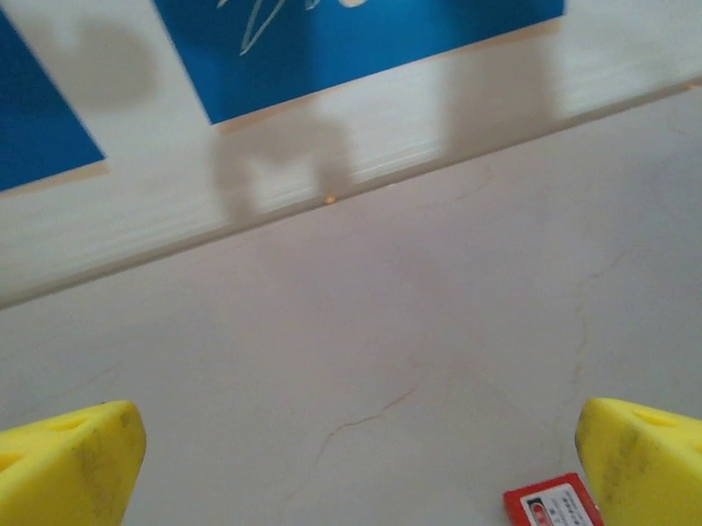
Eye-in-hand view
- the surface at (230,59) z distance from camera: 442 millimetres
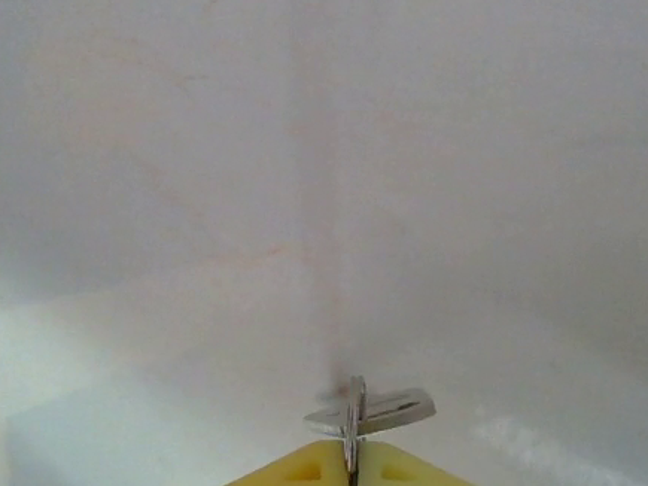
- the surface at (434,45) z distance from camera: 115 millimetres
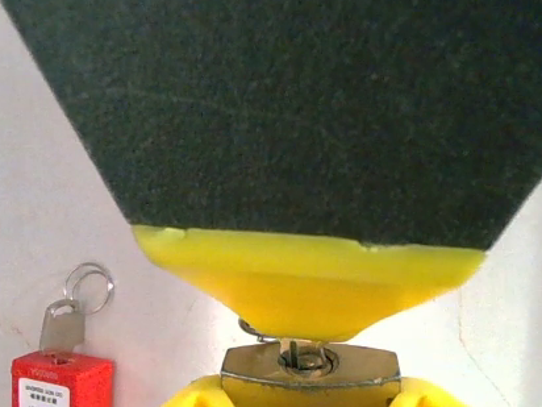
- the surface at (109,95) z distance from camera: 46 millimetres
